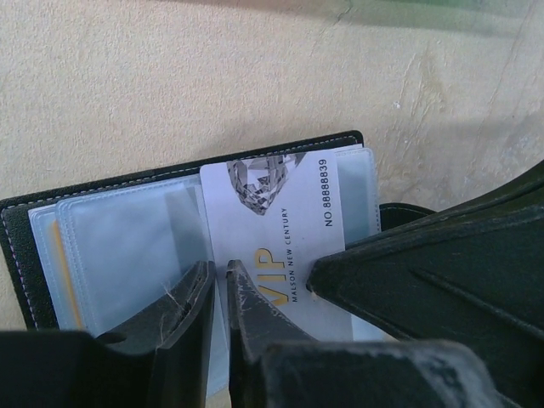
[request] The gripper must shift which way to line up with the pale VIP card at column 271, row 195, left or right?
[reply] right
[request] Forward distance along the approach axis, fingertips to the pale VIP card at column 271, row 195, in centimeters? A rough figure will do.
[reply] 2
